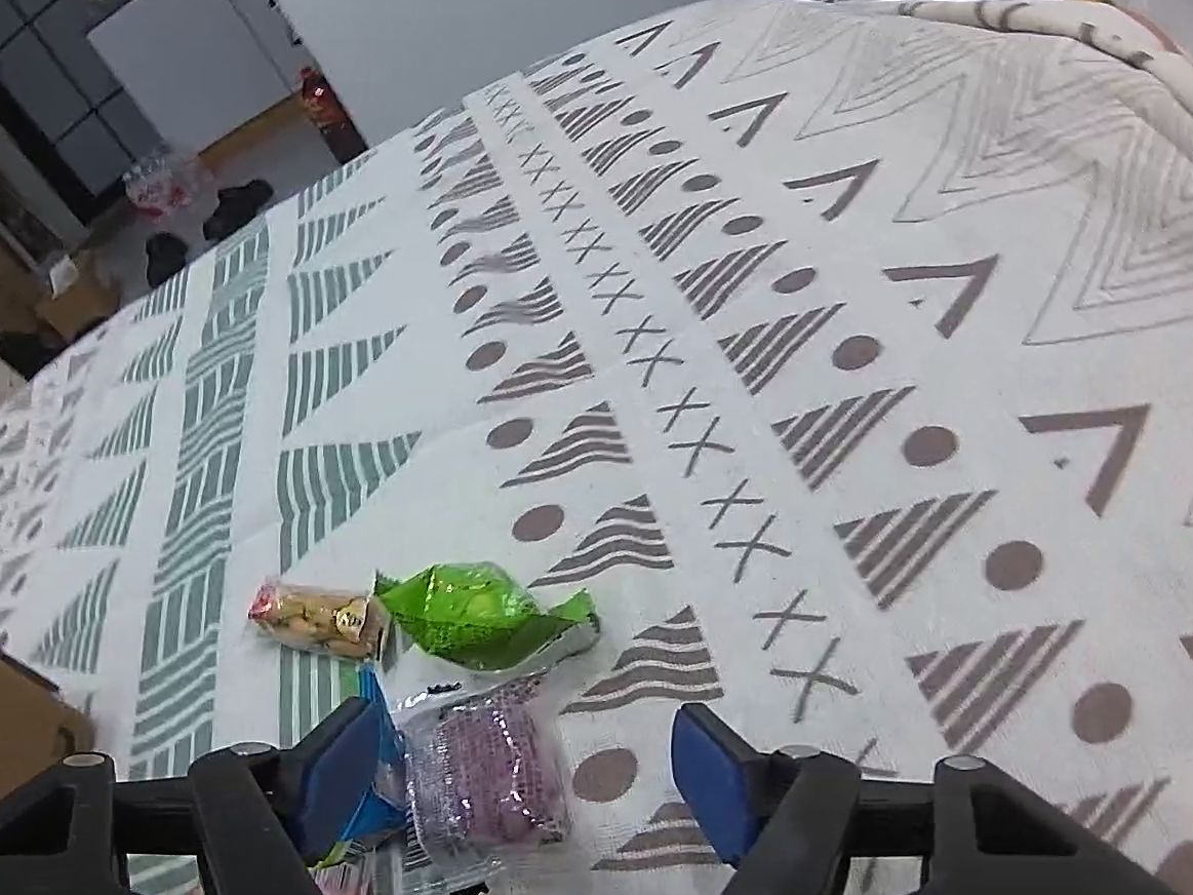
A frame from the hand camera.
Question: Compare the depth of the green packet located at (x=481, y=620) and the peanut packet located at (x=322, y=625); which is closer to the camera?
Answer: green packet

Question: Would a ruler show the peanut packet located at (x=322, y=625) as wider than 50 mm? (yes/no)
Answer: no

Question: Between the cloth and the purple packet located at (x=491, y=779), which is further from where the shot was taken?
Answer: cloth

